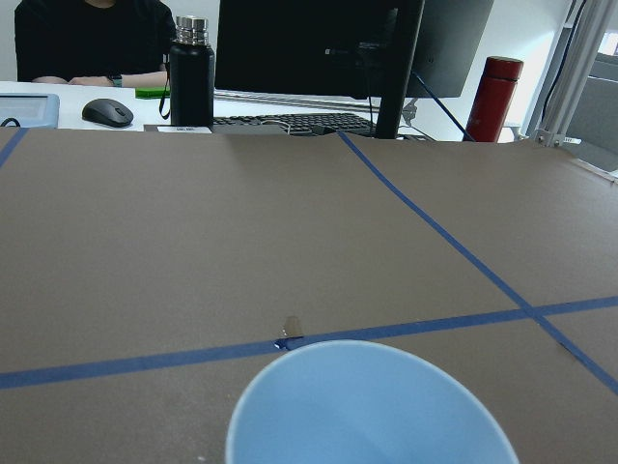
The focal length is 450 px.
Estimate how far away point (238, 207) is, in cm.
40.8
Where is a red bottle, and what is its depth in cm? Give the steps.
Location: (492, 96)
Endpoints: (475, 95), (509, 105)
Span in the image = √((509 - 475)² + (105 - 95)²) = 35 px
Actual span ≈ 6.1 cm
Distance = focal length · actual span / span in the image = 450 · 6.1 / 35 = 78.4 cm
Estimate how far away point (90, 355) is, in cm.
23.5
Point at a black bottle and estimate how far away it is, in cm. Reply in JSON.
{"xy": [191, 72], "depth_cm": 68.9}
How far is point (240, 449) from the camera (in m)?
0.124
